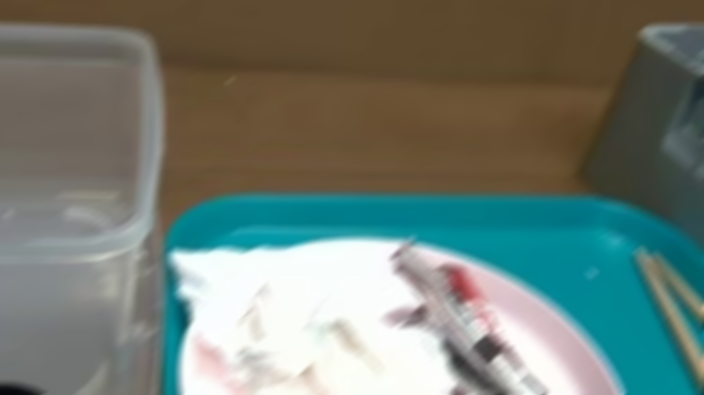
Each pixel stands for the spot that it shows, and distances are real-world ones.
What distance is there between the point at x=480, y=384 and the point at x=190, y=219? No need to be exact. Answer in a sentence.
A straight line from the point at x=480, y=384 to the point at x=190, y=219 would be 7 inches long.

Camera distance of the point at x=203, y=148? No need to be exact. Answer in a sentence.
The point at x=203, y=148 is at a depth of 19 inches.

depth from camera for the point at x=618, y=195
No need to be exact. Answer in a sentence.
The distance from the camera to the point at x=618, y=195 is 20 inches.

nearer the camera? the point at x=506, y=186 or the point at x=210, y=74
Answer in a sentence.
When the point at x=506, y=186 and the point at x=210, y=74 are compared by distance to the camera, the closer is the point at x=506, y=186.

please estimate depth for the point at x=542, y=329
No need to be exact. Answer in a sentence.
The estimated depth of the point at x=542, y=329 from the camera is 14 inches.

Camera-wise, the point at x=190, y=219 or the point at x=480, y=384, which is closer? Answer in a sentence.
When the point at x=190, y=219 and the point at x=480, y=384 are compared by distance to the camera, the closer is the point at x=480, y=384.

